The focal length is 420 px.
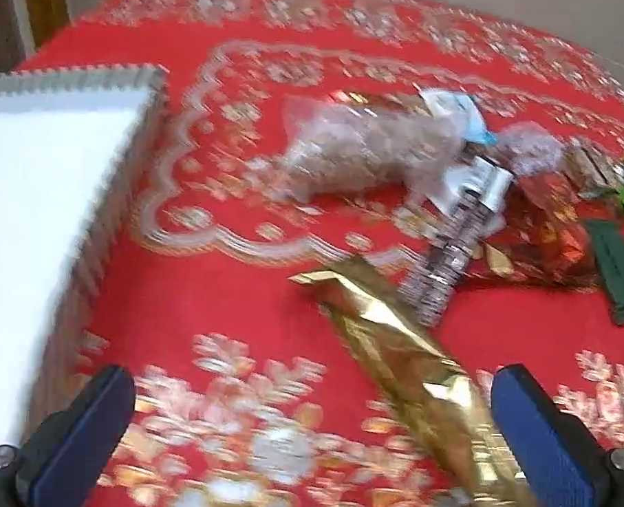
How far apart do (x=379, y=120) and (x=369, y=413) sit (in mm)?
164

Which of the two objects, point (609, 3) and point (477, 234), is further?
point (609, 3)

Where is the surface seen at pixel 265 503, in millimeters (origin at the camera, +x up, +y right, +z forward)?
(-99, -18, 145)

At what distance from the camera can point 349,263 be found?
19.5cm

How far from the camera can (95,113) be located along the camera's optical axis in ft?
0.918

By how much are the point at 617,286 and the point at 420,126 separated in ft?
0.568

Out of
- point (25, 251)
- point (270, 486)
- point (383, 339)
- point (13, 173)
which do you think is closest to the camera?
point (270, 486)

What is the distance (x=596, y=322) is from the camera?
0.220 meters

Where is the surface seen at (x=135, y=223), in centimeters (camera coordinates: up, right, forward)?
(1.7, -10.0, 22.5)

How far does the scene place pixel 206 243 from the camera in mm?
222

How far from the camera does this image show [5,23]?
49.3 cm

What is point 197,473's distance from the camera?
149 mm

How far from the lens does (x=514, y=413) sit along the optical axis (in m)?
0.092

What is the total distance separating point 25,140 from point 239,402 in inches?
9.87

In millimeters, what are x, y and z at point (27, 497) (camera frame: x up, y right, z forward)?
(-44, -51, 54)

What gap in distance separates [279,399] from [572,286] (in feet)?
0.642

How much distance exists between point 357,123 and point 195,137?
115mm

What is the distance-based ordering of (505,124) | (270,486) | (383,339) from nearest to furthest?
(270,486) → (383,339) → (505,124)

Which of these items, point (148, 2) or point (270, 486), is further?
point (148, 2)

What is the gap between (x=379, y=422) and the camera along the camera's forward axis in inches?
6.80

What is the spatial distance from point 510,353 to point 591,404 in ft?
0.196

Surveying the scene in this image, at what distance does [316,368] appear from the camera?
0.610ft

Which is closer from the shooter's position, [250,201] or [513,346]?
[513,346]
